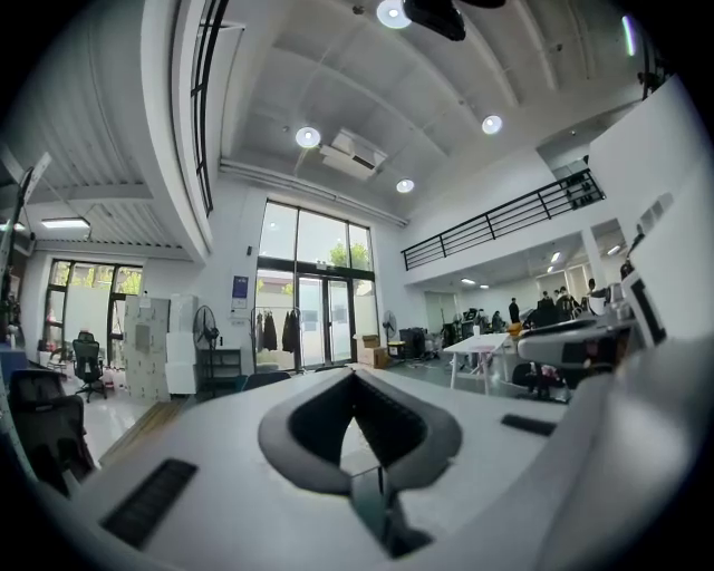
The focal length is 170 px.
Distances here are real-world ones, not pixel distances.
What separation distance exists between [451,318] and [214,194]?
379.84 inches

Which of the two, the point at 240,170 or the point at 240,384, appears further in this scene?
the point at 240,170

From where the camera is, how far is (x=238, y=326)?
2.802 m

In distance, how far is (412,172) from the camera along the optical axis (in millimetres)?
4944

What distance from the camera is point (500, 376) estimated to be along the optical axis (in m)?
2.158

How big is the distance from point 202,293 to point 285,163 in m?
3.973

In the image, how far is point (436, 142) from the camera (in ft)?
12.449

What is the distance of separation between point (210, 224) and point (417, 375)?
5.234 m

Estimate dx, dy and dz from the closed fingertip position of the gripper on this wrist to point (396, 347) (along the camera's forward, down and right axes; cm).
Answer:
(400.7, 153.1, 105.1)

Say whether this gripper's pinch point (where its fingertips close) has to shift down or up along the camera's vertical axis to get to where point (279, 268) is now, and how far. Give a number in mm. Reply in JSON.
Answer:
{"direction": "up", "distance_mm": 464}

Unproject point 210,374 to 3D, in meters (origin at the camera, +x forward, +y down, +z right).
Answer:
(2.116, 1.488, -2.434)

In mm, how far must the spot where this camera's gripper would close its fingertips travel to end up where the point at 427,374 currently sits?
3591

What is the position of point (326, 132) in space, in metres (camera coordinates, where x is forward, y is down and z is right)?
(3.304, -3.835, -0.720)

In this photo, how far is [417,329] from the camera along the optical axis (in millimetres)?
4675

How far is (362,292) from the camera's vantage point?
5100 mm

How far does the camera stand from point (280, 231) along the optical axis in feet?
12.959

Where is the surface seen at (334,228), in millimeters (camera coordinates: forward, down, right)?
(5030, -1789, -654)

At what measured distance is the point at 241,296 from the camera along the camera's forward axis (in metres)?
2.952

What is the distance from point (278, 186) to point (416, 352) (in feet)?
19.337

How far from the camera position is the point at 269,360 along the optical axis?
321.0 cm

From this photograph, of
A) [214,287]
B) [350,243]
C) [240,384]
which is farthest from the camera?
[350,243]

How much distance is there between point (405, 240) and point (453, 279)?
88.96 inches

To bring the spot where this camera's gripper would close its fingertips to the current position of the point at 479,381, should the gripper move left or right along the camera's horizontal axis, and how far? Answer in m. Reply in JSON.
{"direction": "right", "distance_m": 2.024}

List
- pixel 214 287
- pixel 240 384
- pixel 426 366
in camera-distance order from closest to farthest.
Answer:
pixel 240 384
pixel 214 287
pixel 426 366

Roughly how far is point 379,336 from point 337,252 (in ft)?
9.307

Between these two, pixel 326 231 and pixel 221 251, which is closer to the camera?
pixel 221 251

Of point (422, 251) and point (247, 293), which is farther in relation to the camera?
point (422, 251)
